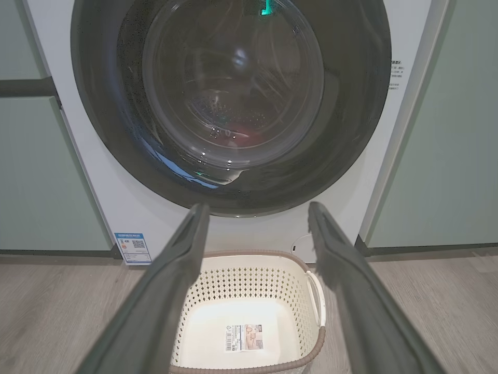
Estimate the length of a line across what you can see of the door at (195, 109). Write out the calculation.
True span: about 47.8 cm
Edge pixels: (85, 109), (382, 109)
Apparent span = 382 - 85 = 297 px
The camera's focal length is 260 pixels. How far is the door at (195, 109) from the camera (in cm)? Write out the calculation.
Distance from the camera = focal length * true span / apparent span = 260 * 47.8 / 297 = 41.8 cm
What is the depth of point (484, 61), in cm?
42.4
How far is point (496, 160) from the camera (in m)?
0.544
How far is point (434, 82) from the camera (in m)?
0.440
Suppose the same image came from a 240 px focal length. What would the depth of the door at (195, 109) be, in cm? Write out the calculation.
Distance from the camera = focal length * true span / apparent span = 240 * 47.8 / 297 = 38.6 cm
